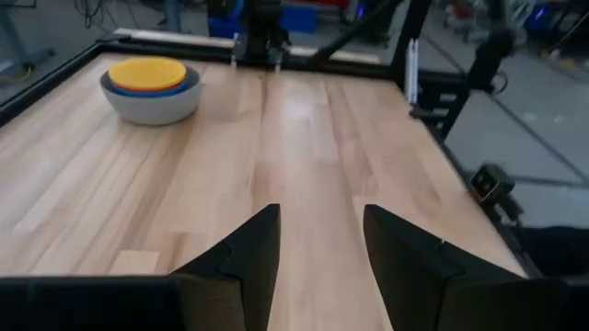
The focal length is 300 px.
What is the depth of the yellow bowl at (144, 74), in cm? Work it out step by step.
Actual size: about 12.2 cm
Edge pixels: (108, 74), (185, 74)
Apparent size = 185 - 108 = 77 px
Distance from the camera = focal length * actual size / apparent size = 300 * 12.2 / 77 = 47.5 cm
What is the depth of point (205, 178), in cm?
42.4
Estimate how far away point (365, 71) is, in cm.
78.0
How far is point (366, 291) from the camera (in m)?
0.320
